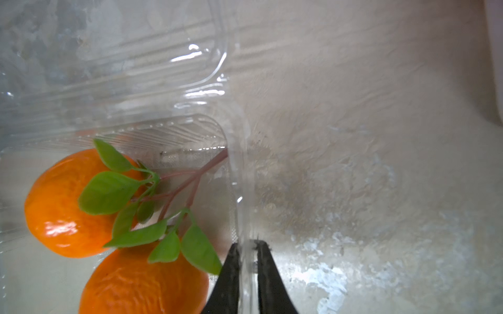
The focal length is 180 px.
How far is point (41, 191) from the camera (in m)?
0.097
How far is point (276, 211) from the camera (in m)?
0.127
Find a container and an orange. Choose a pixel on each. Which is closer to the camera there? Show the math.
Container: at (110, 69), depth ≈ 15.4 cm
Orange: at (74, 233), depth ≈ 9.7 cm
Comparison: 9.7 < 15.4
Closer to the camera: orange
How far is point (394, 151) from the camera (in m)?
0.111
